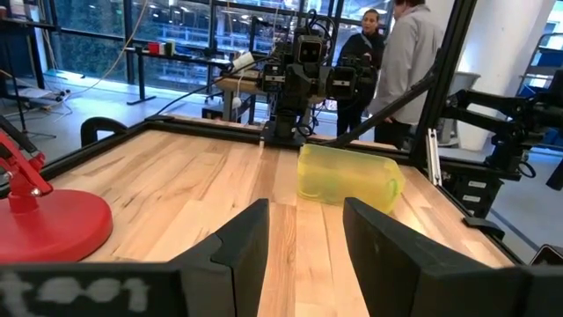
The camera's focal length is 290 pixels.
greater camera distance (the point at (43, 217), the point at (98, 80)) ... the point at (98, 80)
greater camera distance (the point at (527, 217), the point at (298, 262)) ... the point at (527, 217)
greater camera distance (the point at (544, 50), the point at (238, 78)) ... the point at (544, 50)
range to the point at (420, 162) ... 0.75 m
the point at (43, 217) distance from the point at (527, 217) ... 3.26 m
